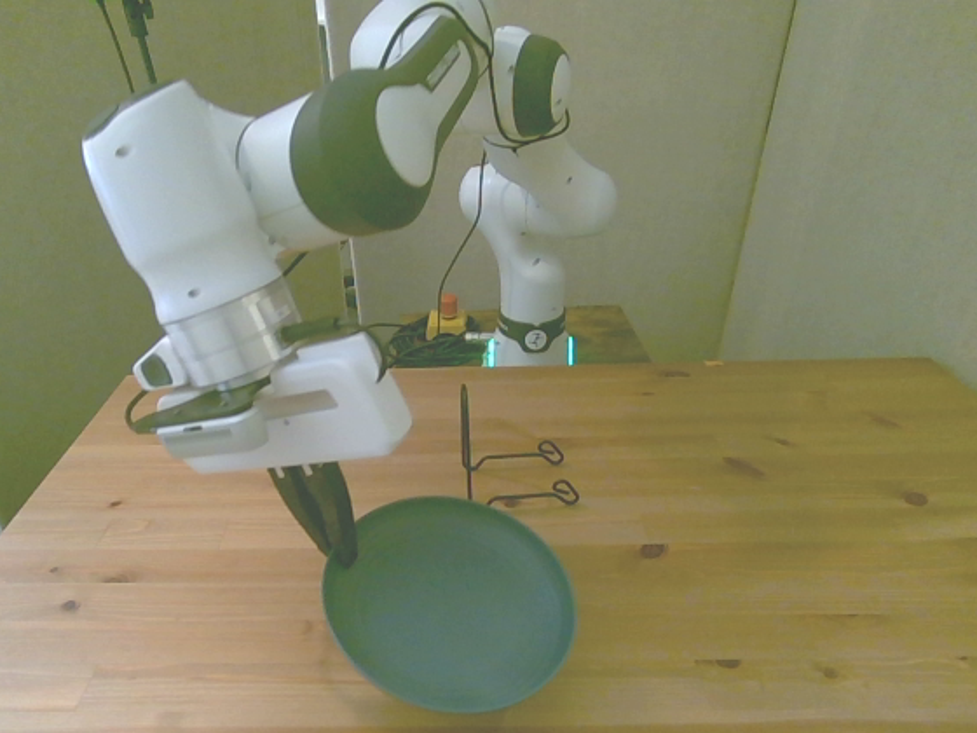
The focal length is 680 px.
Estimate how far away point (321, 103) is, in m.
0.402
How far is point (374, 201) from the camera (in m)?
0.423
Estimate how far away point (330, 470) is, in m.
0.497
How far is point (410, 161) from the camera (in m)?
0.421
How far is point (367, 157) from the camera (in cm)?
40.6
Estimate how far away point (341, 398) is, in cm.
43.4
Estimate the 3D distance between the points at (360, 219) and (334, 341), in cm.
8.1
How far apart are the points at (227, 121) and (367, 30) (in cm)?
21.0
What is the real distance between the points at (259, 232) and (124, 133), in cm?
9.2
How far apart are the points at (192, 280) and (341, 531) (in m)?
0.210
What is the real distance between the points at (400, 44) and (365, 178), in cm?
20.6
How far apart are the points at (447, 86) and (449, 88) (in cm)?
0.3
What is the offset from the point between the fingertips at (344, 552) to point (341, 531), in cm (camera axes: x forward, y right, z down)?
-2.0, 0.0, -2.0
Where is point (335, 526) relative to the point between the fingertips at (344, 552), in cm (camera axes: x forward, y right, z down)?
-2.7, -0.3, -2.5
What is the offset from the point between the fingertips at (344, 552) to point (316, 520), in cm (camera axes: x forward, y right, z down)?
-2.1, -1.8, -2.8
